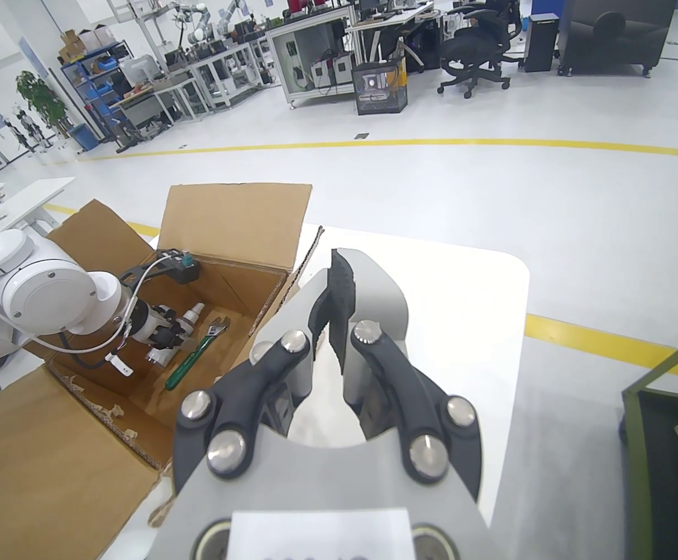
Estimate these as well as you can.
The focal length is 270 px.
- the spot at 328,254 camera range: 0.58m
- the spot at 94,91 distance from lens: 4.23m
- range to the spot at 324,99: 3.30m
